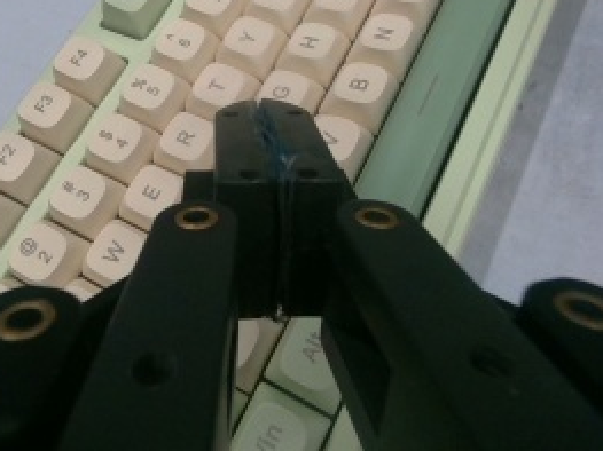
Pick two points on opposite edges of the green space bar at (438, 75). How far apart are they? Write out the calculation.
Actual size ≈ 1.8 cm
Edges: (413, 64), (474, 90)
Size in pixels = √((474 - 413)² + (90 - 64)²) = 66 px
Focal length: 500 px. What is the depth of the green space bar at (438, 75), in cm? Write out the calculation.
Distance = focal length × actual size / size in pixels = 500 × 1.8 / 66 = 13.6 cm
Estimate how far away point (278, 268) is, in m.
0.09
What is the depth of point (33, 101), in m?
0.15
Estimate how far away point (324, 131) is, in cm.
13.4
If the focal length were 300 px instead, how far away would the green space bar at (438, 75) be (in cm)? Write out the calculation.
Distance = focal length × actual size / size in pixels = 300 × 1.8 / 66 = 8.2 cm
